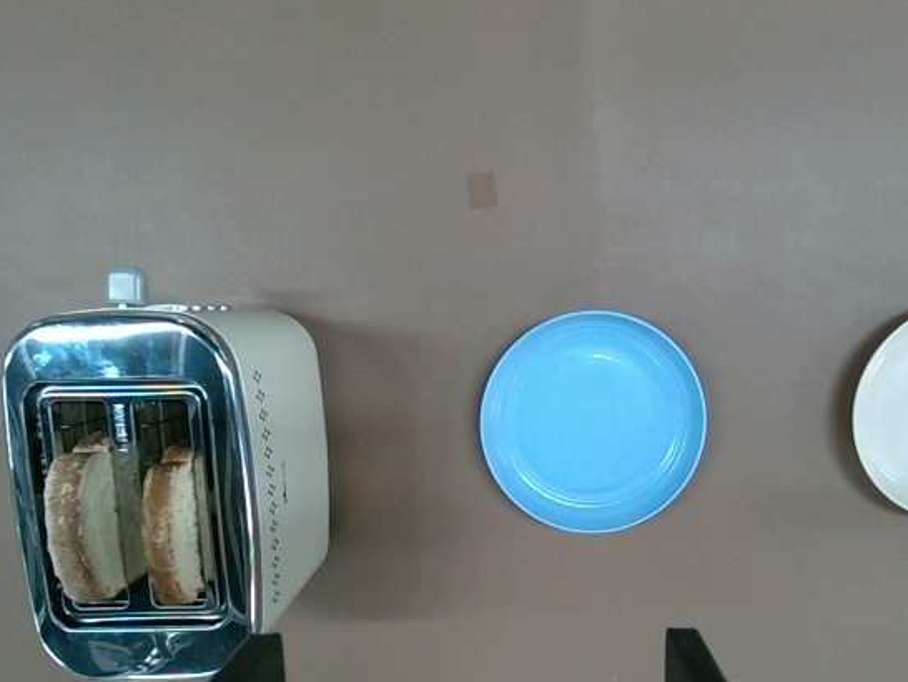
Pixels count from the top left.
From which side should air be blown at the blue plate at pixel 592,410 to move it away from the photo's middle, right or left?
Left.
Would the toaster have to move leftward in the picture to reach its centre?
No.
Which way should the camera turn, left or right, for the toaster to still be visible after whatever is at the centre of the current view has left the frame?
Left.
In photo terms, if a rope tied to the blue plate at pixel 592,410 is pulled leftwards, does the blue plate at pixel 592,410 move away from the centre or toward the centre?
Toward the centre.
